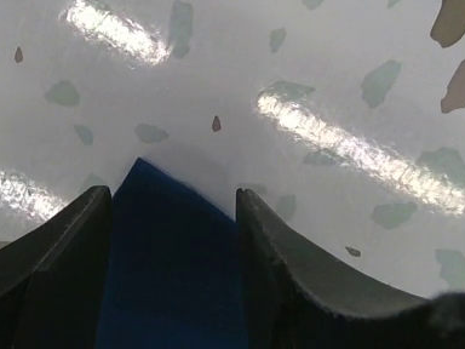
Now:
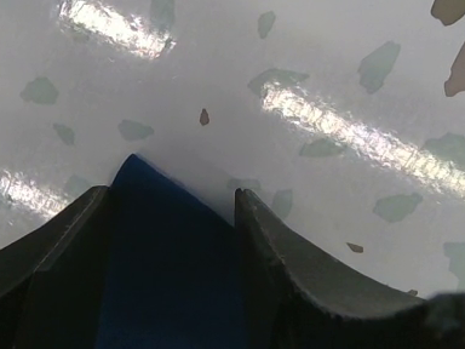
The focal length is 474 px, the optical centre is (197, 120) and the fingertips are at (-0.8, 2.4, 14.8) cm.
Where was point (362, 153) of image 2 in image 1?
[362, 163]
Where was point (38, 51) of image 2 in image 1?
[62, 56]
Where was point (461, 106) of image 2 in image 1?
[456, 122]
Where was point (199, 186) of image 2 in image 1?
[208, 189]
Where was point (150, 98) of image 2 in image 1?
[166, 104]
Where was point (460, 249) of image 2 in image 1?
[451, 255]
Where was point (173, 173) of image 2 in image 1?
[181, 176]
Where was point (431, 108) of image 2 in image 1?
[428, 123]
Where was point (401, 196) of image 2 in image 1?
[397, 205]
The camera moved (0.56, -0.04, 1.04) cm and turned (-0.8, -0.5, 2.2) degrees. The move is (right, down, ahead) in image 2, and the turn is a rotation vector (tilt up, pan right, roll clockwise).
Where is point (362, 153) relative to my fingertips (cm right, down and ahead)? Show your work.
In image 1: (362, 163)
Lens distortion: small
With the camera's turn undone = (362, 163) rotated by (0.8, 0.5, -2.2) degrees = (368, 150)
Parallax in x = 368 - 362 = 6 px, too small to triangulate
Estimated depth ≈ 15.0 cm
Right of the camera = (x - centre x) * depth / focal length = (362 - 197) * 15.0 / 474 = 5.2 cm
Down from the camera = (y - centre y) * depth / focal length = (153 - 120) * 15.0 / 474 = 1.0 cm
Offset = (right, down, depth) - fingertips = (5.2, 1.0, 15.0) - (-0.8, 2.4, 14.8) = (6.0, -1.4, 0.2) cm
Between the fingers? no
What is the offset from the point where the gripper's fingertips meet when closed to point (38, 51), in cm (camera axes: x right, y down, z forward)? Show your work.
In image 1: (62, 56)
Lens distortion: small
With the camera's turn undone = (62, 56) rotated by (0.8, 0.5, -2.2) degrees = (64, 55)
Parallax in x = 64 - 38 = 26 px
Pixels from centre = 64 - 197 = -133 px
Depth = (focal length * move right - pixels from centre * move ahead) / parallax = (474 * 0.56 - (-133) * 1.04) / 26 = (265.44 - (-138.32)) / 26 = 403.76 / 26 = 15.5 cm
Right of the camera = (x - centre x) * depth / focal length = (38 - 197) * 15.5 / 474 = -5.2 cm
Down from the camera = (y - centre y) * depth / focal length = (51 - 120) * 15.5 / 474 = -2.3 cm
Offset = (right, down, depth) - fingertips = (-5.2, -2.3, 15.5) - (-0.8, 2.4, 14.8) = (-4.4, -4.7, 0.7) cm
Between the fingers? no
